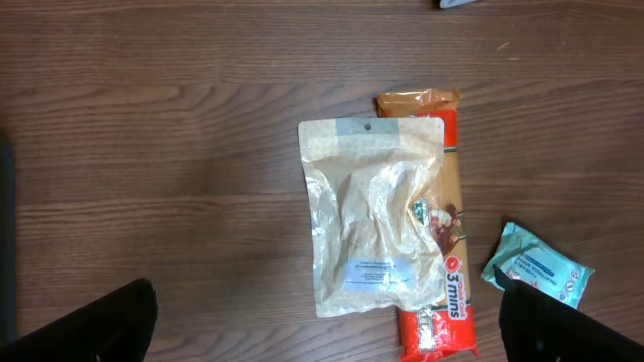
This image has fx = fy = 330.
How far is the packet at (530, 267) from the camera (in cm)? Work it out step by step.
Actual size: about 12.1 cm
Edges: (497, 251), (582, 293)
Size in the image = sqrt((582 - 497)^2 + (293 - 251)^2) = 95 px
Distance from the camera = focal length * actual size / size in the image = 330 * 12.1 / 95 = 42.0 cm
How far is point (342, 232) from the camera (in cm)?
37.7
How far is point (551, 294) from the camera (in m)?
0.400
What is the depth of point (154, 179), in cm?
36.3
